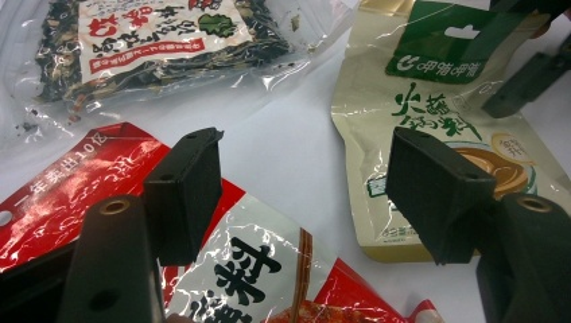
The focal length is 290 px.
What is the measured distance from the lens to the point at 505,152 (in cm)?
16.2

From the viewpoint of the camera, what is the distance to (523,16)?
0.171 metres

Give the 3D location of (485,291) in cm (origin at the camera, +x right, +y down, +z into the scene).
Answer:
(4.8, 3.1, 6.9)

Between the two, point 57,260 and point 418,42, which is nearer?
point 57,260

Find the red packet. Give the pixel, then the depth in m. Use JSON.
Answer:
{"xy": [81, 182], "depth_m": 0.159}

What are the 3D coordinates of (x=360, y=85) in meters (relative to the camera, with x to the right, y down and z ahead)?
(0.051, -0.052, 0.198)

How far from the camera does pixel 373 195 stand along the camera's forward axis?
0.155 meters

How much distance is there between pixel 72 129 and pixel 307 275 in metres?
0.166

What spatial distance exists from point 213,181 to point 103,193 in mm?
94

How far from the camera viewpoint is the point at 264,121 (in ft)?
0.634

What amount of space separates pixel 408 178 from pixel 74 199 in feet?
0.537

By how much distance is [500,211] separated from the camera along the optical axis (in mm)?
69

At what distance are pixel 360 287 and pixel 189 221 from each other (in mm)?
86

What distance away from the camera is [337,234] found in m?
0.154

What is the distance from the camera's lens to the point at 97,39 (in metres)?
0.209

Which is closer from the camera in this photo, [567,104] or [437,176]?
[437,176]

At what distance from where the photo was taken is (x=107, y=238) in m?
0.062

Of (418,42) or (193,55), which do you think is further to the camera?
(193,55)
